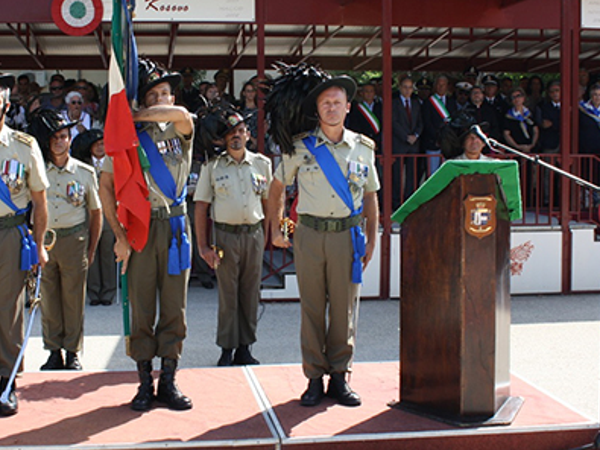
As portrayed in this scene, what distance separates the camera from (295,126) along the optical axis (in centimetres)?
454

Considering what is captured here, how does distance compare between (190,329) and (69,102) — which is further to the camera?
(69,102)

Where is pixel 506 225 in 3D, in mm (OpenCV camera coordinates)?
(1087, 2, 4236)

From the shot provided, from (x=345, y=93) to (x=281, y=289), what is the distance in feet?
15.1

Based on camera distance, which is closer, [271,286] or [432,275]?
[432,275]

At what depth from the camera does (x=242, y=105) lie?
9728mm

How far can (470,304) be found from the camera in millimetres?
4092

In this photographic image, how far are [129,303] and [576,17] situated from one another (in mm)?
8043

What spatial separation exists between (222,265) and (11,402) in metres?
2.19

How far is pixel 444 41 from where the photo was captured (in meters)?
13.2

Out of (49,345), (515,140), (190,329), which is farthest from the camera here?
(515,140)

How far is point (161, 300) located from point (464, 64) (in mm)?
11293

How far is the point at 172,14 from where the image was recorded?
9.45 m

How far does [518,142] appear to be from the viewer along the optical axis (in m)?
10.5

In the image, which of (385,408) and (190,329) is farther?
(190,329)

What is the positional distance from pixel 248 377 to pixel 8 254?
165 centimetres

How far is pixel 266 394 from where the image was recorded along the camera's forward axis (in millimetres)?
4647

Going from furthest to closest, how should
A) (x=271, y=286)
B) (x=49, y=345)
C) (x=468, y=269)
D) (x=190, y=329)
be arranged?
(x=271, y=286)
(x=190, y=329)
(x=49, y=345)
(x=468, y=269)

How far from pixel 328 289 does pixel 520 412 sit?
120 cm

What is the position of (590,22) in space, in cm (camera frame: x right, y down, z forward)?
(372, -261, 1027)

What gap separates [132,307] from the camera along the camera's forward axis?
449cm

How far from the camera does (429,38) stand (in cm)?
1278

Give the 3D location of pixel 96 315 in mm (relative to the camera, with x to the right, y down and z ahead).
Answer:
(-2069, 917, 7999)
